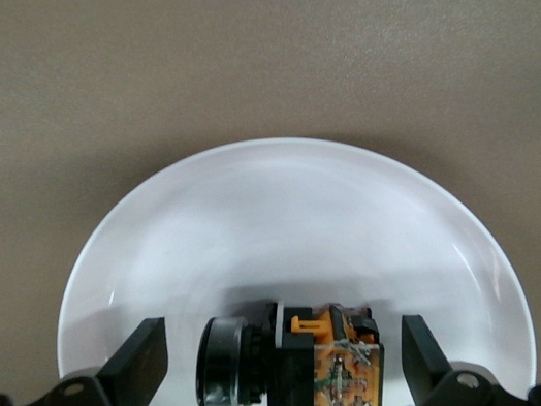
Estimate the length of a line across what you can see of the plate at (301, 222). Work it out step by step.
Physical size ~ 16.8 cm
Opposite edges: (68, 281), (517, 281)
Size in the image = 517 - 68 = 449 px
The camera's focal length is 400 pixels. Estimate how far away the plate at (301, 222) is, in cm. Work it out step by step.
Depth = focal length * physical size / size in the image = 400 * 16.8 / 449 = 15.0 cm
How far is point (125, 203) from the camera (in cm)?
14.6
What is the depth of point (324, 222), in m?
0.159
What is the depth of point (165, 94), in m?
0.158
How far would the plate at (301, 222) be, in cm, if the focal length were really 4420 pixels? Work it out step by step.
Depth = focal length * physical size / size in the image = 4420 * 16.8 / 449 = 165.4 cm
